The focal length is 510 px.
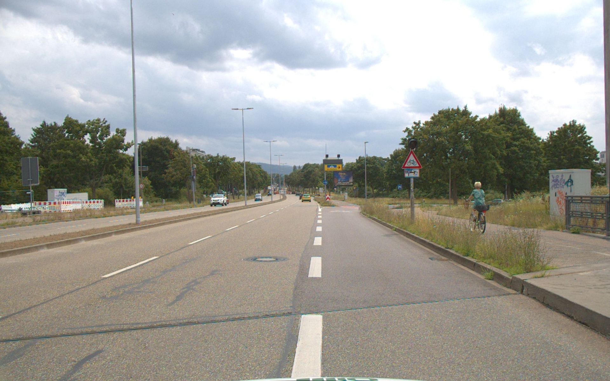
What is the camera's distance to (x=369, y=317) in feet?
21.0

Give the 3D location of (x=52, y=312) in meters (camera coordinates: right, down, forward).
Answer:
(-3.28, 1.52, 6.53)

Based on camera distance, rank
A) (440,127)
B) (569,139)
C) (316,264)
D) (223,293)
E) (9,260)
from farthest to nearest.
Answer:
(569,139) > (440,127) > (9,260) > (316,264) > (223,293)

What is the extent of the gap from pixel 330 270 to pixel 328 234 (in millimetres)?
9231

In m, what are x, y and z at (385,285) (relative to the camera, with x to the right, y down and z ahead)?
(1.26, 1.56, 8.55)

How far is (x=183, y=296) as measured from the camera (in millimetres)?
7793

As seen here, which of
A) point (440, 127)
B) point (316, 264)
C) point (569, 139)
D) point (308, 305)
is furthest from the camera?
point (569, 139)

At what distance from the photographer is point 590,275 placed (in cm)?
806

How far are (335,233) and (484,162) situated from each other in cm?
4887

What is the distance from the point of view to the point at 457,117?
6408 cm

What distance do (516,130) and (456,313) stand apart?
236 ft

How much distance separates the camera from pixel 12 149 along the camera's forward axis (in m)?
59.5

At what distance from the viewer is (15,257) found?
12.3 m

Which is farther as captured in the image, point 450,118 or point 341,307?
point 450,118

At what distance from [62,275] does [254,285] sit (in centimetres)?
395

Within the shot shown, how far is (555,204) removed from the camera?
20.2m

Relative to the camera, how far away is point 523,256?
9.02 metres

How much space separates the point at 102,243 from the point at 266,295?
10.2m

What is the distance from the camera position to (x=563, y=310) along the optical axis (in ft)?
22.0

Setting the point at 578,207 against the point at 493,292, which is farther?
the point at 578,207

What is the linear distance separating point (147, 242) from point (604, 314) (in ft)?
43.9

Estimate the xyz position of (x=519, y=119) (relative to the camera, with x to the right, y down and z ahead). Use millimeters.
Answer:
(30259, -9409, 74079)

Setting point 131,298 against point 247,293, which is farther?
point 247,293
